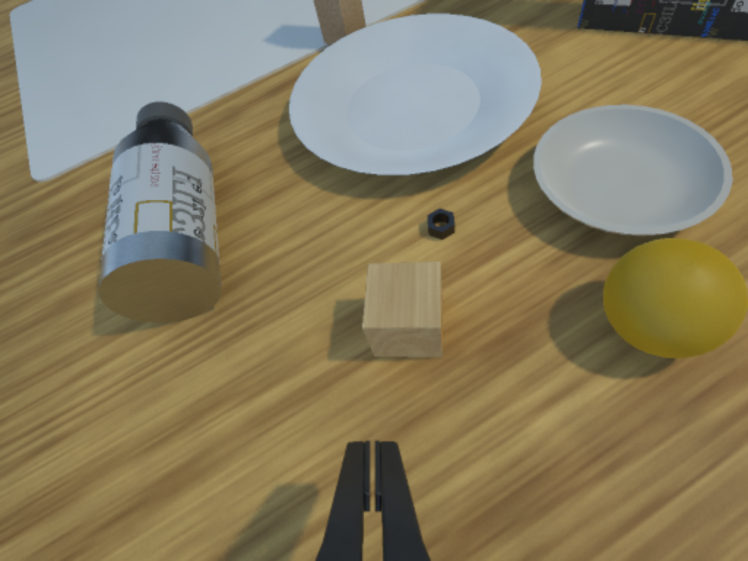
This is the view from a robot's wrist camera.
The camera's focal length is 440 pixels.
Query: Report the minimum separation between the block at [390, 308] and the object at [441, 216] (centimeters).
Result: 3.1
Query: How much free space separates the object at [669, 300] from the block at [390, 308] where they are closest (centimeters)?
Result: 6.0
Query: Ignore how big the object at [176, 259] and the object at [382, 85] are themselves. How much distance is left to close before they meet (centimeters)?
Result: 4.9
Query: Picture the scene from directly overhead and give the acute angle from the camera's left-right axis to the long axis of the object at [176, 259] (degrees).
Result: 75
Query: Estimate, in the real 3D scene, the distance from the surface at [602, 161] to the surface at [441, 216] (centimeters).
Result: 8.5
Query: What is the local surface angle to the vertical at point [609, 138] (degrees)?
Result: 53
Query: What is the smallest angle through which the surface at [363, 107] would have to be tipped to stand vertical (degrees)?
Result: 90
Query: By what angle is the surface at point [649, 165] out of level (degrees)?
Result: 1
